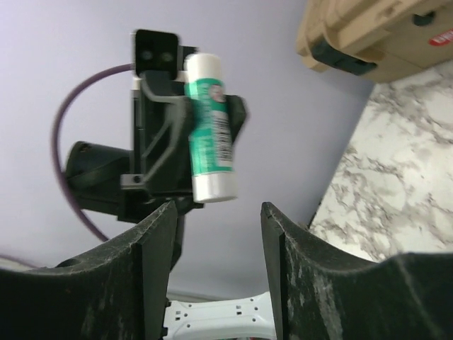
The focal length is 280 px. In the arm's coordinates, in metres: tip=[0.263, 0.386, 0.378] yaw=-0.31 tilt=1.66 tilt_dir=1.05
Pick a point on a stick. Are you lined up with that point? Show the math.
Stick: pixel (210, 134)
Spot straight below the gripper: right of the picture
Gap right in the picture ≈ 0.038 m, after correcting for the viewing angle (in raw pixels, the point is left of the landing spot)
Gap up in the picture ≈ 0.006 m
Picture right, in the arm's axes = (cos(yaw), sin(yaw)) = (cos(-0.31), sin(-0.31)) = (0.952, -0.305)
Picture up, in the arm's axes = (-sin(yaw), cos(yaw)) = (0.305, 0.952)
Move = gap right × picture right + gap up × picture up = 0.038 × (0.952, -0.305) + 0.006 × (0.305, 0.952) = (0.038, -0.006) m
Target = tip + move = (0.263, 0.386) + (0.038, -0.006) = (0.301, 0.380) m
Length of the move = √(0.038² + (-0.006)²) = 0.038 m
Lined up (within 0.02 m)? 0.038 ≥ 0.02, so no
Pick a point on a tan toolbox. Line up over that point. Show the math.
Tan toolbox: pixel (368, 35)
Spot straight below the gripper: right of the picture
Gap right in the picture ≈ 0.102 m, after correcting for the viewing angle (in raw pixels, the point is left of the landing spot)
Gap up in the picture ≈ 0.313 m
Picture right, in the arm's axes = (cos(yaw), sin(yaw)) = (cos(-0.31), sin(-0.31)) = (0.952, -0.305)
Picture up, in the arm's axes = (-sin(yaw), cos(yaw)) = (0.305, 0.952)
Move = gap right × picture right + gap up × picture up = 0.102 × (0.952, -0.305) + 0.313 × (0.305, 0.952) = (0.193, 0.267) m
Target = tip + move = (0.263, 0.386) + (0.193, 0.267) = (0.456, 0.653) m
Length of the move = √(0.193² + 0.267²) = 0.329 m
Lined up to begin with (within 0.02 m)? 0.329 ≥ 0.02, so no
